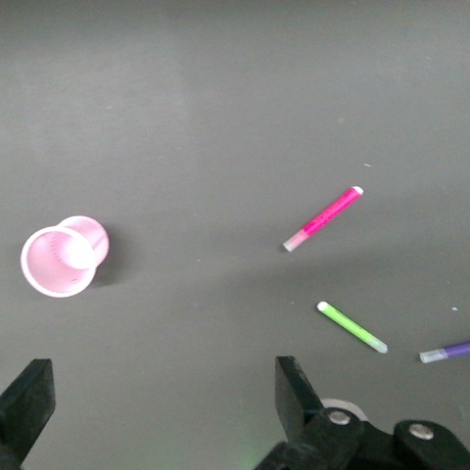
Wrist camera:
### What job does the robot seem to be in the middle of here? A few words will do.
Possibly tidying up stationery

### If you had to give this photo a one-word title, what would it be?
Scattered

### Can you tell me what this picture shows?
A pink cup lies on its side on a grey surface with pink, green and purple markers spread out to its right, and black gripper fingers show at the bottom edge.

### In the wrist camera, up or down from the end effector centerline, how far is the pink marker seen at x=324, y=216 (m)? Positive means down.
-0.061

